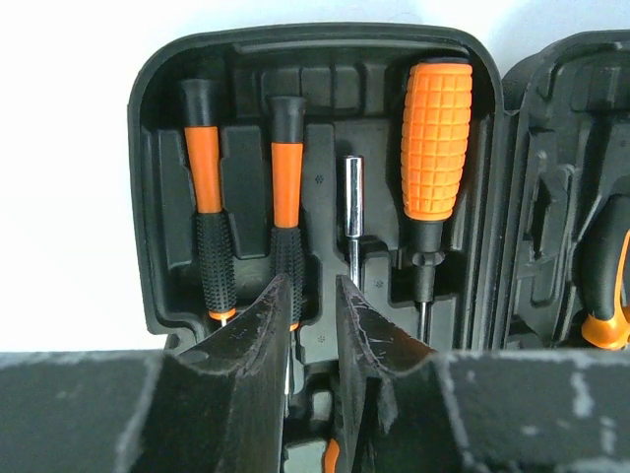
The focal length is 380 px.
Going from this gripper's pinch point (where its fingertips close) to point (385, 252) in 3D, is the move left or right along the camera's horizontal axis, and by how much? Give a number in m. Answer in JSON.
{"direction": "right", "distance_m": 0.032}

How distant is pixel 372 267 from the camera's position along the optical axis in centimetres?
17.1

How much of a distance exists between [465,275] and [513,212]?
1.40 inches

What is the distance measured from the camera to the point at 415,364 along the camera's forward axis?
0.069m

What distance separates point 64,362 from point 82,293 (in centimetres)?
15.8

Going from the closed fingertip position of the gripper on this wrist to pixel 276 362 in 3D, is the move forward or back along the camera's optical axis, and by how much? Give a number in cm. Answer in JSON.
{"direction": "back", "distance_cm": 5.6}

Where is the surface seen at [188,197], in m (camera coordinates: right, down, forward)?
(-0.049, -0.015, 0.144)

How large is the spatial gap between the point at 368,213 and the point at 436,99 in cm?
5.3

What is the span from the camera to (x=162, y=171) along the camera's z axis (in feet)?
0.451

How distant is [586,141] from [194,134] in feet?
0.626

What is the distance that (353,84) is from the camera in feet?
0.515

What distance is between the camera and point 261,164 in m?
0.146

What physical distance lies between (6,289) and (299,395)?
0.138 meters

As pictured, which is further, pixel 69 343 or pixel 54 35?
pixel 69 343

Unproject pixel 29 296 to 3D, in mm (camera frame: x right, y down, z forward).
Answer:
(-125, 25, 164)

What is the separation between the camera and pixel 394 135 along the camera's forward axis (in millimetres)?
164

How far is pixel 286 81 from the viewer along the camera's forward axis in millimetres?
150

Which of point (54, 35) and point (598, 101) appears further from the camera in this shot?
point (598, 101)

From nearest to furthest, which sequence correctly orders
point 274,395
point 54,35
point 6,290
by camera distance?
point 274,395 → point 54,35 → point 6,290

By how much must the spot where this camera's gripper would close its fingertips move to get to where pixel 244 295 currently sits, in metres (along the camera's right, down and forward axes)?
(-0.029, 0.006, 0.017)

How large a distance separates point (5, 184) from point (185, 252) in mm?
77

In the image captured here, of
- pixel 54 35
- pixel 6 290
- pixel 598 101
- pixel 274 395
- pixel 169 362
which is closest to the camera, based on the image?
pixel 169 362

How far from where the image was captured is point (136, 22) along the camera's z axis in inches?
5.69

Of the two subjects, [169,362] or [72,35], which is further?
[72,35]

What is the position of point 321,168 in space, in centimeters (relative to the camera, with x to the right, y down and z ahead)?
(0.1, -2.7, 15.2)

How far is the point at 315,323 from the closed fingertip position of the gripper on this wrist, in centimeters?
3.0

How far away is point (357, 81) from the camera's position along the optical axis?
0.516 feet
